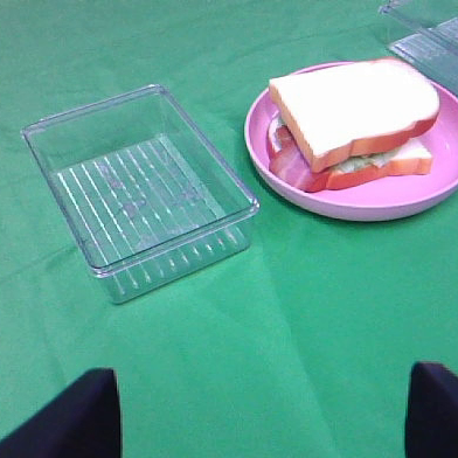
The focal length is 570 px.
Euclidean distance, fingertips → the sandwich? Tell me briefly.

40.4 cm away.

